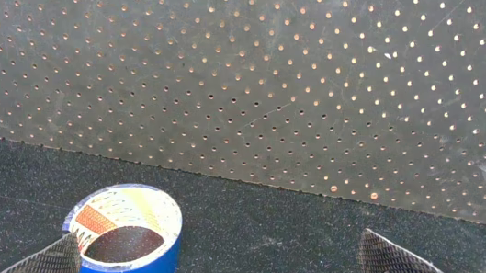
How much farther forward along the approach axis is the blue tape roll located at 123,241 than the fingertips (metres)?
0.128 m
What is the two-direction offset between the gripper axis and the blue tape roll located at 123,241 (metres)?
left: 0.092 m, down: 0.139 m
